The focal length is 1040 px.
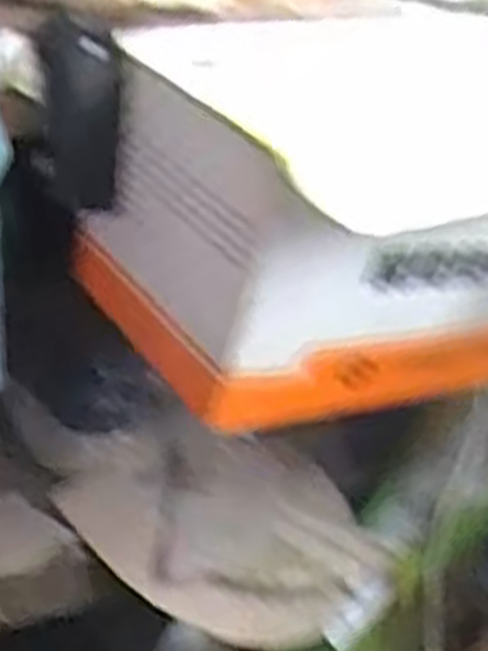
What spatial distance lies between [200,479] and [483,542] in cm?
16.9

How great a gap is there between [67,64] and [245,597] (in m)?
0.30

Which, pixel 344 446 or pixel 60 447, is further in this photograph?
pixel 344 446

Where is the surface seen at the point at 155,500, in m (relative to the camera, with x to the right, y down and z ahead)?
(-0.051, 0.102, 0.600)

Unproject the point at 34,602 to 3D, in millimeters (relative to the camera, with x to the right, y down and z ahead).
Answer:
(-112, 149, 538)

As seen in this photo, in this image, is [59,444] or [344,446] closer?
[59,444]

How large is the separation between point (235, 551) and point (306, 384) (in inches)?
6.96

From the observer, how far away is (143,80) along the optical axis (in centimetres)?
40.4

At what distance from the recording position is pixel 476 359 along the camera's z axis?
0.47 metres

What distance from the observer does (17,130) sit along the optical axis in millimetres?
428

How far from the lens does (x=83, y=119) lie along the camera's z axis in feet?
1.43

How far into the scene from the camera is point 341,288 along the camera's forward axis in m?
0.39

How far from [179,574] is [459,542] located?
5.97 inches

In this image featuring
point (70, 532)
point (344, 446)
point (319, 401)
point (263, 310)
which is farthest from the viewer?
point (344, 446)

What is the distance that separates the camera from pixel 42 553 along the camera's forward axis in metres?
0.54

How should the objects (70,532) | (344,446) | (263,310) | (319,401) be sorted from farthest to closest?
(344,446) > (70,532) > (319,401) > (263,310)

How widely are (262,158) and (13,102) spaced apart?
0.12 m

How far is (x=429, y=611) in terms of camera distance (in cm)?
55.8

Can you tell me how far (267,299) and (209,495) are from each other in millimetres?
248

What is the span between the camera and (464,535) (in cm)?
56.0

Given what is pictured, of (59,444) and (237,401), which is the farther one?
(59,444)

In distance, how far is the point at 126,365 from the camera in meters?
0.58

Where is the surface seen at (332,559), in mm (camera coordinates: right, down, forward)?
(50, 132, 581)
